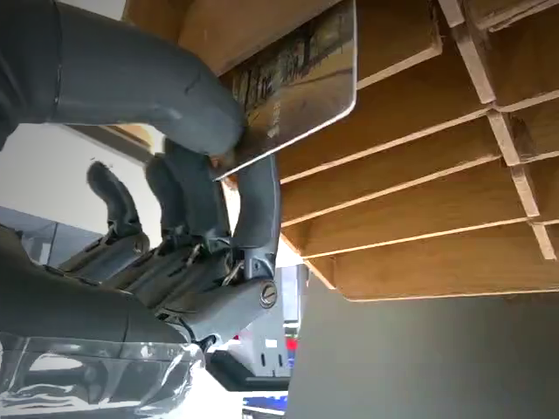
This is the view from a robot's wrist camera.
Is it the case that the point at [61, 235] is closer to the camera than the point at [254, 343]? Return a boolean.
False
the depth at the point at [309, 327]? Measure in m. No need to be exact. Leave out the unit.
0.31
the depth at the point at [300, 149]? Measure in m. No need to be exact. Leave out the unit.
0.16
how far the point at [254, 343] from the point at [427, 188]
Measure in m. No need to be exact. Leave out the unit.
1.33
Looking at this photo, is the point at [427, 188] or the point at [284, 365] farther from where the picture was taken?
point at [284, 365]
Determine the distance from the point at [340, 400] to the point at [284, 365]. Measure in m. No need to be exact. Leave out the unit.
1.26
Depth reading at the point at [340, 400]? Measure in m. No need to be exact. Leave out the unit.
0.26
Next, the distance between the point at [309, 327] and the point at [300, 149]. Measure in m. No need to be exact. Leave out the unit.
0.19
